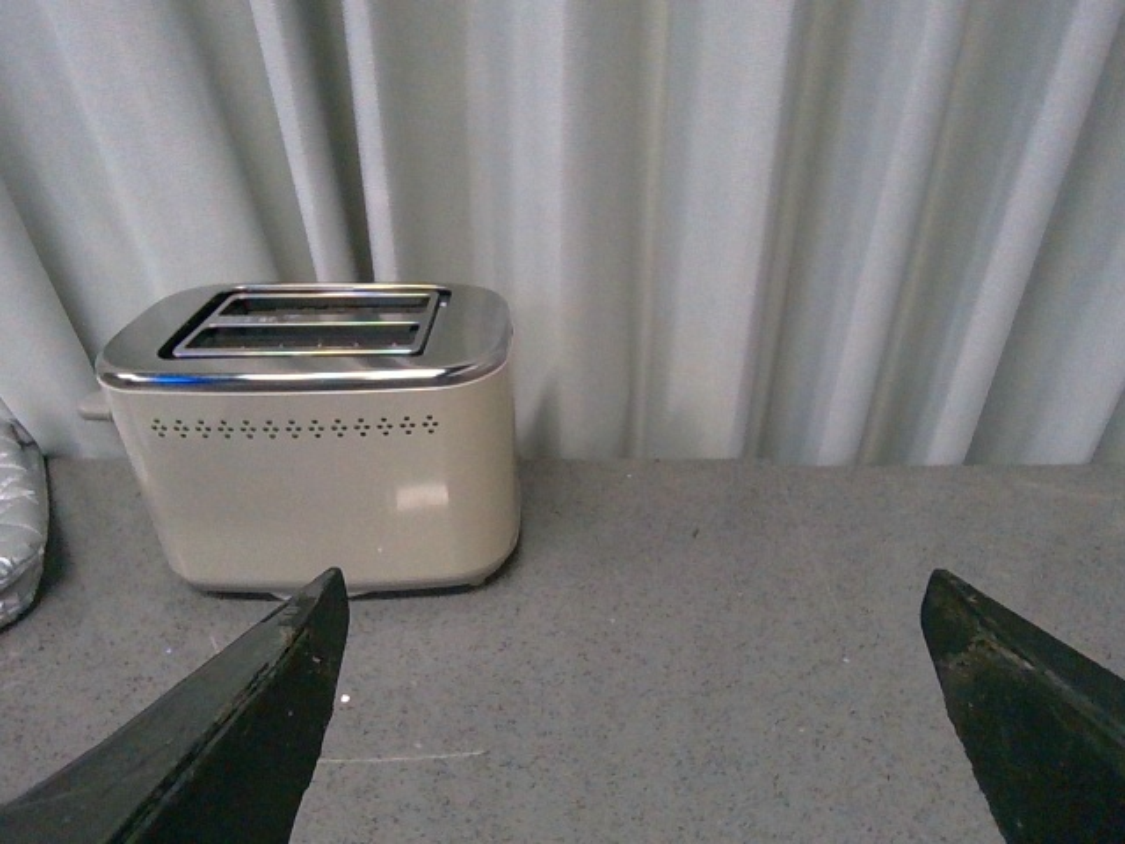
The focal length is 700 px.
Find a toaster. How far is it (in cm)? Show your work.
Pixel: (319, 442)
Opposite edges: (123, 442), (515, 437)
Size in the image = sqrt((515 - 123)^2 + (442 - 437)^2) = 392 px
Real size: about 24.0 cm
Depth = focal length * real size / size in the image = 700 * 24.0 / 392 = 42.9 cm
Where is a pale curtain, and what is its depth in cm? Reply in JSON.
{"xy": [791, 211], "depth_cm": 57.8}
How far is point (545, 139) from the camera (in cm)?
53.0
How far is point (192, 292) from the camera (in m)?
0.505
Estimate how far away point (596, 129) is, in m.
0.530
